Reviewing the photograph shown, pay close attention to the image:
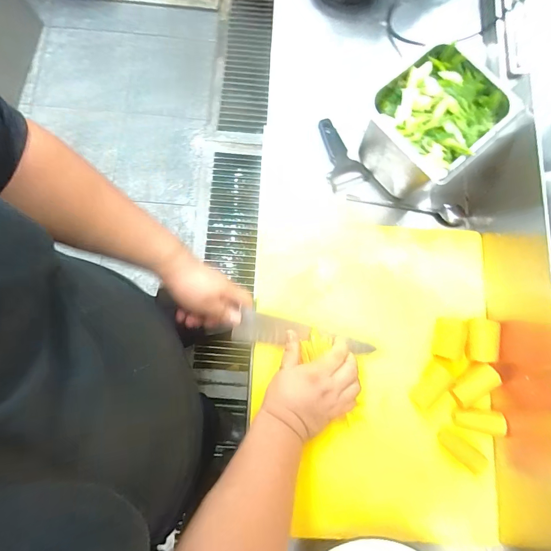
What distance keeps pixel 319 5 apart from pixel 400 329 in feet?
2.150

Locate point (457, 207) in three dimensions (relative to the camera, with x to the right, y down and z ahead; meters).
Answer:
(0.327, -0.122, 0.602)

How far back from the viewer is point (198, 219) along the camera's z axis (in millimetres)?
1433

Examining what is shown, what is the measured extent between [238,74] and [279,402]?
63.67 inches

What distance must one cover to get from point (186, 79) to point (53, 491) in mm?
1796

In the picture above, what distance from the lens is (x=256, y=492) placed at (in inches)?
13.44

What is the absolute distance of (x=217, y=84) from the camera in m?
1.567

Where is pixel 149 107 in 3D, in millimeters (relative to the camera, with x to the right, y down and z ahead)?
(-576, -771, 1535)

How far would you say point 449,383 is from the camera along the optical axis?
477mm

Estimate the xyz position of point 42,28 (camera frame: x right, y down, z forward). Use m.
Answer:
(-1.094, -1.161, 1.572)

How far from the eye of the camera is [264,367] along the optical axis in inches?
19.11

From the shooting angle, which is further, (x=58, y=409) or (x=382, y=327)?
(x=382, y=327)

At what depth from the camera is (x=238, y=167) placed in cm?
148.1

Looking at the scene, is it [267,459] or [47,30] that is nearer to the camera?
[267,459]

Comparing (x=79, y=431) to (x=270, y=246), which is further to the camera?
(x=270, y=246)

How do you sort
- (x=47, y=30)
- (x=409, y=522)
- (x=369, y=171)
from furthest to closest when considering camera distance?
(x=47, y=30) > (x=369, y=171) > (x=409, y=522)

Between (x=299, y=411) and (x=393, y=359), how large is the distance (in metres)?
0.168

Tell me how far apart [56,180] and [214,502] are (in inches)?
14.16

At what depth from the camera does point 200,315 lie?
18.60 inches

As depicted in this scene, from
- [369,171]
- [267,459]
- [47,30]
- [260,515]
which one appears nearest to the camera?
[260,515]

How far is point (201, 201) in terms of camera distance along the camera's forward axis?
4.741 feet

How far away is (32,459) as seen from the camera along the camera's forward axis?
19.0 cm

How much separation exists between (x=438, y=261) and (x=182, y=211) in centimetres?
114.3
